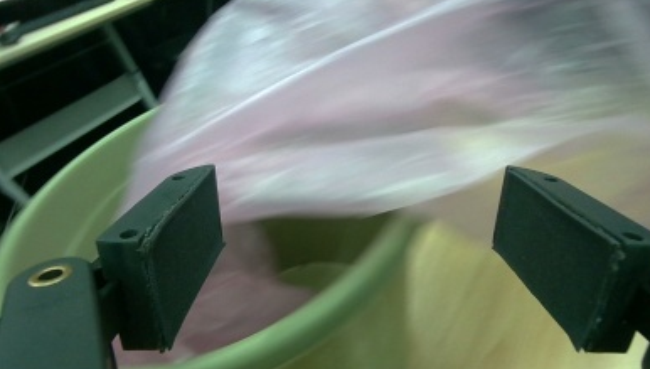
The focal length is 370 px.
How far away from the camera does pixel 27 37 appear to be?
1.299m

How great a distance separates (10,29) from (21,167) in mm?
574

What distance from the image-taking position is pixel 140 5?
4.948 feet

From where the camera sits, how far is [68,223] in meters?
0.212

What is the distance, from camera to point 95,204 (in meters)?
0.230

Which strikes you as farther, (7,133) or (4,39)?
(7,133)

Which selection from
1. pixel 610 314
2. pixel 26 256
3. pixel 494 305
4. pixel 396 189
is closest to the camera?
pixel 610 314

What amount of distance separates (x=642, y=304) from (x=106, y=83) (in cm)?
222.5

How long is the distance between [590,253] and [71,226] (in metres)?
0.245

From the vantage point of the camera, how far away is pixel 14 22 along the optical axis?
4.937 feet

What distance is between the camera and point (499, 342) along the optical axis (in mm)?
279

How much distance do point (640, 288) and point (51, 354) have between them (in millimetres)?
99

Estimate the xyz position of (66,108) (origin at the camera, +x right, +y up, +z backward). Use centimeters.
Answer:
(-123.2, 36.2, -173.7)

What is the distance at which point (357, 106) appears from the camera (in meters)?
0.153

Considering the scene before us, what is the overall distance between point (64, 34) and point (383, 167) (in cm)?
160.9

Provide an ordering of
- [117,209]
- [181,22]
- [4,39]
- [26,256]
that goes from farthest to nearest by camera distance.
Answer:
[181,22], [4,39], [117,209], [26,256]

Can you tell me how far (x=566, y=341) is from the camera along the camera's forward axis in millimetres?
269

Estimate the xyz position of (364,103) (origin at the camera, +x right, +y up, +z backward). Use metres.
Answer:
(0.017, 0.034, -0.153)

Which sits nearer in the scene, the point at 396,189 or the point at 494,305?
the point at 396,189

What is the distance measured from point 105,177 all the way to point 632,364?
378 millimetres

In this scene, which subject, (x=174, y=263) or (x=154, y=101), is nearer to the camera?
(x=174, y=263)

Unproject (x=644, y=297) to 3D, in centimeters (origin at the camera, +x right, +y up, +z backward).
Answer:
(5.9, -2.1, -6.7)

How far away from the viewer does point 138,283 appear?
71 millimetres
